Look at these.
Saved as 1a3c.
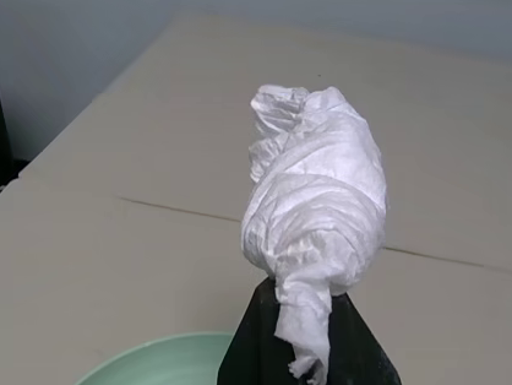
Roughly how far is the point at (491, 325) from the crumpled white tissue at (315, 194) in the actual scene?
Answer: 29.7 cm.
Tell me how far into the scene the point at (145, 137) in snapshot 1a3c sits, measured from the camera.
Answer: 51.5 cm.
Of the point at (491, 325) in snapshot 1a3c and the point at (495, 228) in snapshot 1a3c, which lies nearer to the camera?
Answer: The point at (491, 325) in snapshot 1a3c.
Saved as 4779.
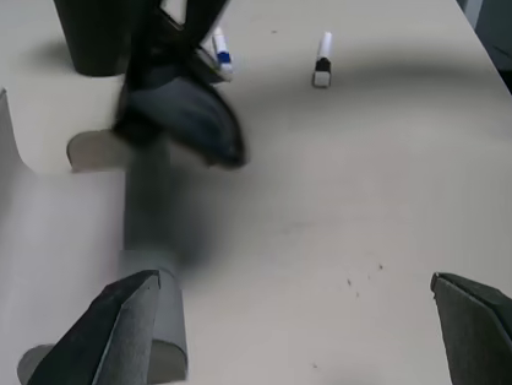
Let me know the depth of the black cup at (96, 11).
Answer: 36.7 cm.
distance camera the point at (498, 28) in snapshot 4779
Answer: 195.9 cm.
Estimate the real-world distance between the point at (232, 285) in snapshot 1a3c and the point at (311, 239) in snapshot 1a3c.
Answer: 25.5 cm.
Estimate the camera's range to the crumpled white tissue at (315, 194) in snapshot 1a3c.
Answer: 11.1 cm.
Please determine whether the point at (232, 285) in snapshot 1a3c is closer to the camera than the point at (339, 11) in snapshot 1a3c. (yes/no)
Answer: Yes.
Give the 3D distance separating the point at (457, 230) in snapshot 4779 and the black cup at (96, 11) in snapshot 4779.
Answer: 29.9 cm.
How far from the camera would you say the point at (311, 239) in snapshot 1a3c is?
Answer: 10.0 cm.
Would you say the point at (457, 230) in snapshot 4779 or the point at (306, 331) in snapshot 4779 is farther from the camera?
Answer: The point at (457, 230) in snapshot 4779.
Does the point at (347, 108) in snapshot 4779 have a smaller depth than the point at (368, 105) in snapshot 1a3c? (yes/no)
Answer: Yes.
